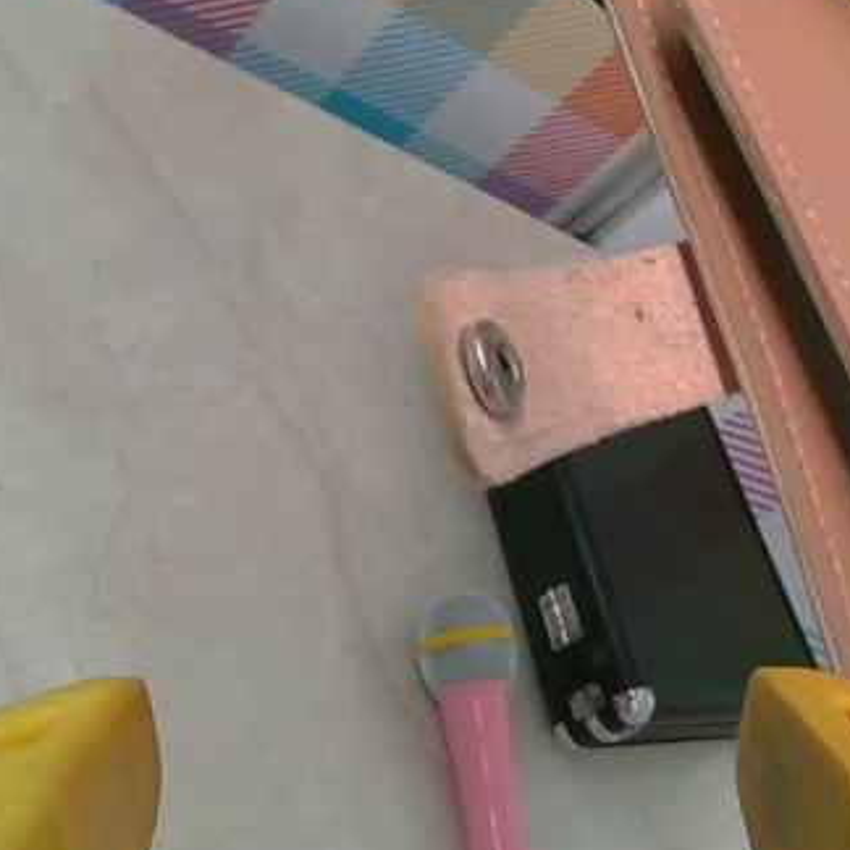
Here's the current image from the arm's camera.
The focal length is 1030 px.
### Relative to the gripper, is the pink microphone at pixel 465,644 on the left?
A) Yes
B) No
B

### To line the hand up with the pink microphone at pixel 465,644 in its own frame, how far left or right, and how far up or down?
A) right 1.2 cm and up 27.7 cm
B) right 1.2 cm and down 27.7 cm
B

